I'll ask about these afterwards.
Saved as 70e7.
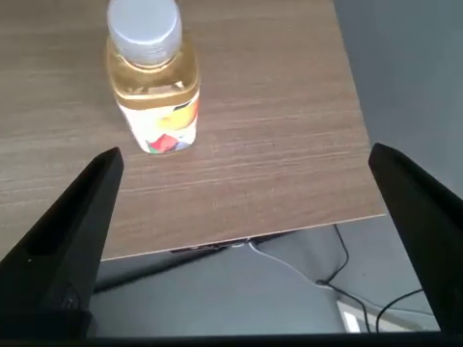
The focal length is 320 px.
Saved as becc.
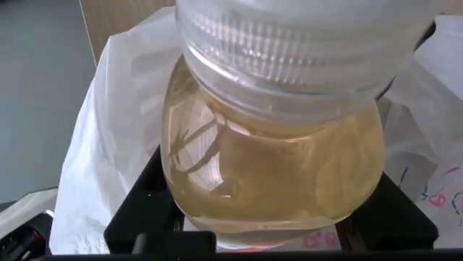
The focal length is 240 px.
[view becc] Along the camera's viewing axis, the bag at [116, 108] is 13.9 centimeters out.
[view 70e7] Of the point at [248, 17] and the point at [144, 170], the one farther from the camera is the point at [248, 17].
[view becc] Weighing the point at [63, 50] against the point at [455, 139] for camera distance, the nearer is the point at [455, 139].
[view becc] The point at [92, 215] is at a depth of 12.4 centimeters.
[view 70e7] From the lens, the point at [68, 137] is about 31.9 centimeters away.
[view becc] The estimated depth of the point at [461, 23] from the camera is 15.4 centimeters.
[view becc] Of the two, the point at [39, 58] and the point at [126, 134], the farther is the point at [39, 58].
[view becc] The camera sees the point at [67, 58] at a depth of 104.5 centimeters.
